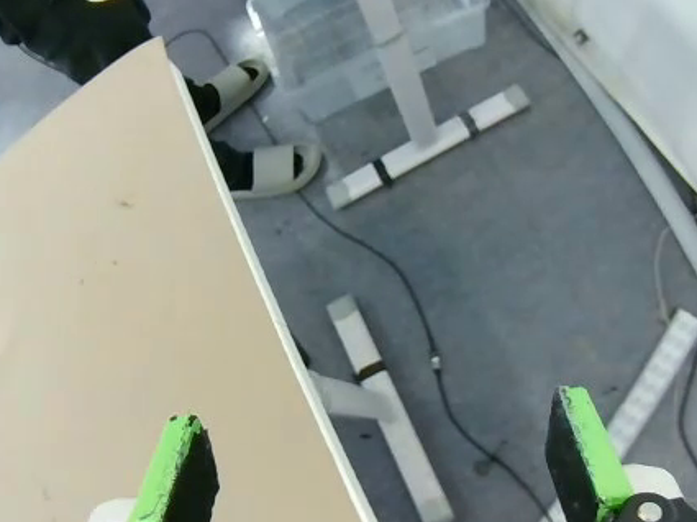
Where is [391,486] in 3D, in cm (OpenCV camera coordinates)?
(9.1, 48.7, 122.1)

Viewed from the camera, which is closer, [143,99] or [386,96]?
[143,99]

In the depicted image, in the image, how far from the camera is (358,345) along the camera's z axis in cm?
132.3

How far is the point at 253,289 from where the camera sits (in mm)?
379

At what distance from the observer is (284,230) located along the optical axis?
146.5 centimetres

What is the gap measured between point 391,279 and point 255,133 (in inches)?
22.31

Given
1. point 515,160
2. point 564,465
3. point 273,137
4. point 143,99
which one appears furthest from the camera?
point 273,137

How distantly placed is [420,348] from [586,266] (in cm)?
41.1

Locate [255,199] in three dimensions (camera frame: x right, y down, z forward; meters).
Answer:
(-0.241, -0.159, 1.514)

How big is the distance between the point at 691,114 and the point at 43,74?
1.997 meters

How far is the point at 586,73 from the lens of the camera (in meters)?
1.355

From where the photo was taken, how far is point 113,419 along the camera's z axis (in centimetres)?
38.2

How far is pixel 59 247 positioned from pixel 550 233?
1.089 meters

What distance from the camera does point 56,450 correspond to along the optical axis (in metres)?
0.389

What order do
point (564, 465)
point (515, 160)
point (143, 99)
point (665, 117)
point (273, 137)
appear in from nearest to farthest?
point (564, 465)
point (143, 99)
point (665, 117)
point (515, 160)
point (273, 137)

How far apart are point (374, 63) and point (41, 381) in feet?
3.922

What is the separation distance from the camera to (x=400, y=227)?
1.384m

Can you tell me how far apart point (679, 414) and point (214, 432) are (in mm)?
1096

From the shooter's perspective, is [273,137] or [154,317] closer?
[154,317]

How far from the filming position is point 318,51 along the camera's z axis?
150.9cm

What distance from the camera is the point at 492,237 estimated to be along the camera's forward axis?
1318 mm

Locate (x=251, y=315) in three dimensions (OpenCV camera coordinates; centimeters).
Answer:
(-6.2, 3.5, 37.5)

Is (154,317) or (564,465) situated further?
(154,317)
